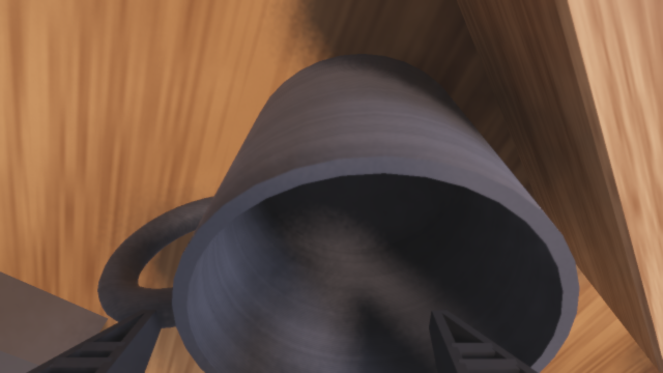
Is the block at (588, 135) in front of the spot at (303, 264), as seen from the camera?
Yep
What's the camera's distance to the mug at (354, 236)? (in cm) Round it.
16 centimeters
How far does the spot at (284, 219) lie from the point of view of this shot? (in cm) Round it.
15 centimeters
The spot at (375, 76) and the spot at (282, 74): which one is nearer to the camera?
The spot at (375, 76)
What's the z-distance of the spot at (147, 291) from the camera? (in cm) Round it.
9 centimeters
What's the range from the camera to the spot at (44, 51)? (in cm) Round it.
12 centimeters
Distance from the block at (588, 135) to the mug at (354, 236)? (in cm) Round it.
10 centimeters
What distance is the spot at (293, 331) from the camera at? (in cm) Round it.
12 centimeters
